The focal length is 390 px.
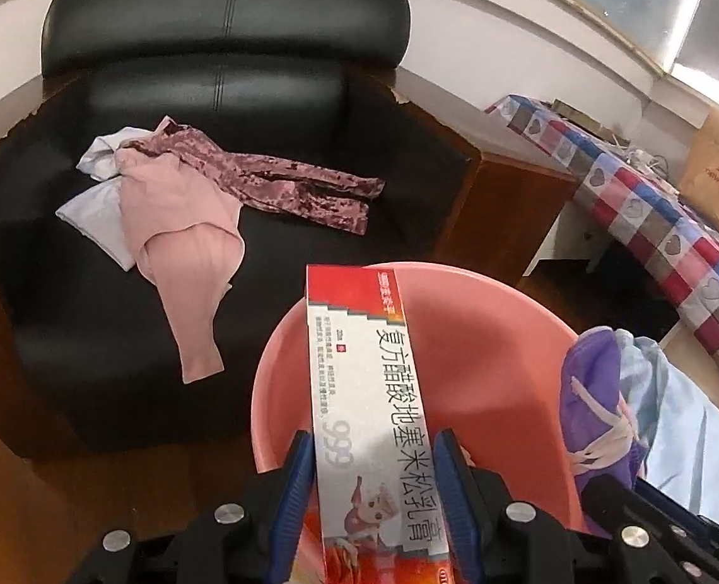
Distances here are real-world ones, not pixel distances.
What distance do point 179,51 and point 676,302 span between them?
4.053 feet

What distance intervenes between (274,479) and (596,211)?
44.53 inches

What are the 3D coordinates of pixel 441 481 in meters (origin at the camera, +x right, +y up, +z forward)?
(0.024, -0.055, 0.103)

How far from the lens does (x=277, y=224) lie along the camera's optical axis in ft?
1.699

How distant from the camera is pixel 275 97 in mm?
694

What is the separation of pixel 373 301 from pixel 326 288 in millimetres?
20

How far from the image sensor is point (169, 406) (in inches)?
17.70

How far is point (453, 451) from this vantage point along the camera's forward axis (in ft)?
0.331

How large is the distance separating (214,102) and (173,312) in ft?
1.556

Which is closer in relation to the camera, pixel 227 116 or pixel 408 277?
pixel 408 277

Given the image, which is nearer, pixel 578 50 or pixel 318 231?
pixel 318 231

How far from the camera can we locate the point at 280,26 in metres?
0.648

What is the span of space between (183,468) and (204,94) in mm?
688

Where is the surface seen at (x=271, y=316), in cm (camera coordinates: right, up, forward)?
(-10.0, -2.7, 43.3)

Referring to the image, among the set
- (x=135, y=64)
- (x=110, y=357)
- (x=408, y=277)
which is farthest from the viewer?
(x=135, y=64)

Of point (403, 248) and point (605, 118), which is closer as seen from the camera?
point (403, 248)

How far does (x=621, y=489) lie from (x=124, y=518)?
688mm

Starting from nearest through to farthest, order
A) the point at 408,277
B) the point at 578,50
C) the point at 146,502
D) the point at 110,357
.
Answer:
the point at 408,277 < the point at 110,357 < the point at 146,502 < the point at 578,50

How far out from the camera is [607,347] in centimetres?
13.9

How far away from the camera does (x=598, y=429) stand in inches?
5.05

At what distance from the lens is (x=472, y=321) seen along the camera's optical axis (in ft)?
0.909

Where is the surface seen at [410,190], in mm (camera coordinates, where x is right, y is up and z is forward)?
(71, 148, 545)

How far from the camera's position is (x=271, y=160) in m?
0.673
